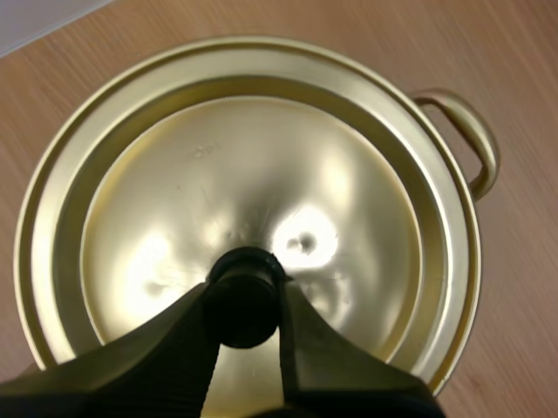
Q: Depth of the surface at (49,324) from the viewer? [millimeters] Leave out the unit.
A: 133
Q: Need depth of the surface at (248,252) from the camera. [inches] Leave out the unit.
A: 5
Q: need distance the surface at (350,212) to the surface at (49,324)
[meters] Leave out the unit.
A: 0.13
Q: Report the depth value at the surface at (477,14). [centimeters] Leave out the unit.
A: 23
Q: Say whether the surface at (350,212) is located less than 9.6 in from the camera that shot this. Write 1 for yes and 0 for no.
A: 1
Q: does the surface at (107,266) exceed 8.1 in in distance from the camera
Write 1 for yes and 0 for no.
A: 0
